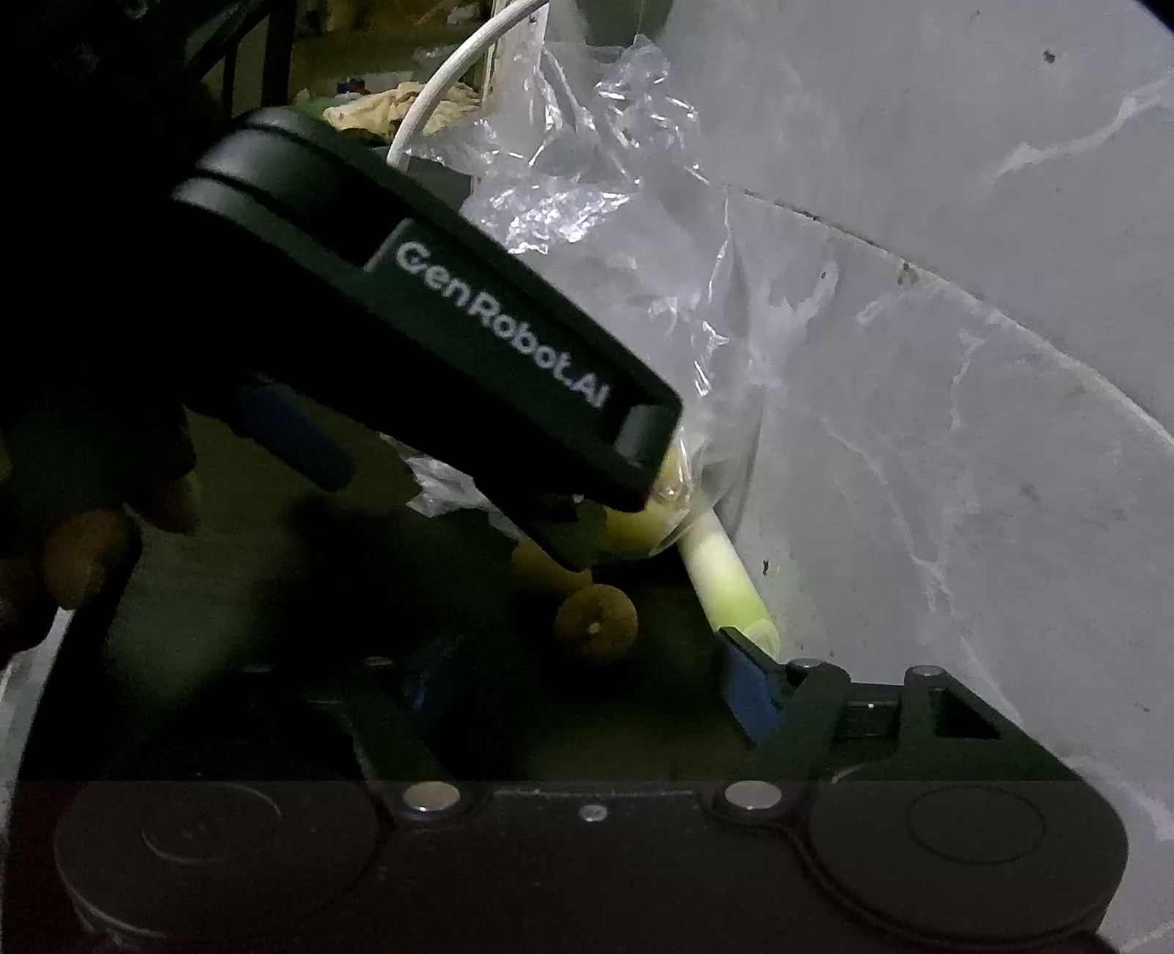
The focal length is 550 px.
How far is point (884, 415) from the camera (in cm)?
12.7
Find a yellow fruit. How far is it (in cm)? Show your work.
Location: (596, 624)
Edges: (561, 605), (634, 641)
Size in the image = sqrt((634 - 561)^2 + (641 - 605)^2) = 81 px
Physical size: about 2.6 cm
Depth = focal length * physical size / size in the image = 550 * 2.6 / 81 = 17.7 cm
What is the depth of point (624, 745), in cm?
15.6
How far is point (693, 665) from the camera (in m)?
0.18
